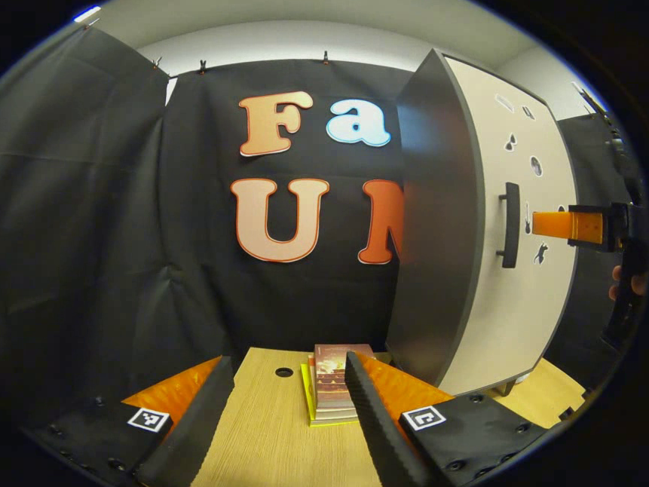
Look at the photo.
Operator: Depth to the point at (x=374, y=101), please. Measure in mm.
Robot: 792 mm.
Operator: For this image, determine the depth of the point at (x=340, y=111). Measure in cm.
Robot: Close to 79.1 cm.
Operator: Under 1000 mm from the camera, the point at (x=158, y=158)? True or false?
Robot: true
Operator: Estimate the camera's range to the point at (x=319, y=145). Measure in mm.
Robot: It's about 786 mm away.
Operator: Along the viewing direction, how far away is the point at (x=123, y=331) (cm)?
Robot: The depth is 48.5 cm.
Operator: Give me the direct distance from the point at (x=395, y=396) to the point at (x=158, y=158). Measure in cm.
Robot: Roughly 94.1 cm in a straight line.
